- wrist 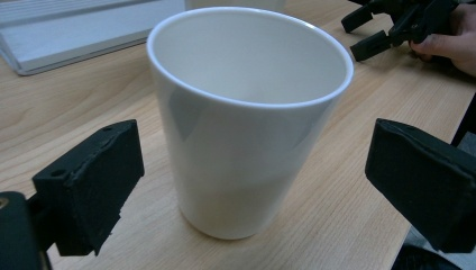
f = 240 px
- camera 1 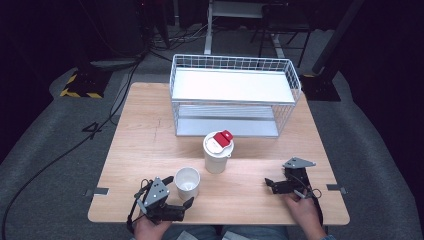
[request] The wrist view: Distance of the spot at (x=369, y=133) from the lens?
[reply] I'd estimate 221 mm.
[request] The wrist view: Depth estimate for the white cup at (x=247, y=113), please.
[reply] The white cup at (x=247, y=113) sits about 69 mm away.
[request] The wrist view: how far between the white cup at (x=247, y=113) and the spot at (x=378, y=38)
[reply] Somewhere around 300 mm.
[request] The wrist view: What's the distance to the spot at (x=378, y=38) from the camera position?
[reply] Its depth is about 293 mm.
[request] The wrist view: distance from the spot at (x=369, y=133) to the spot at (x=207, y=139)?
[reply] About 192 mm apart.
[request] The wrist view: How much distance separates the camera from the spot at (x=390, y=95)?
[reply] It's about 271 mm away.
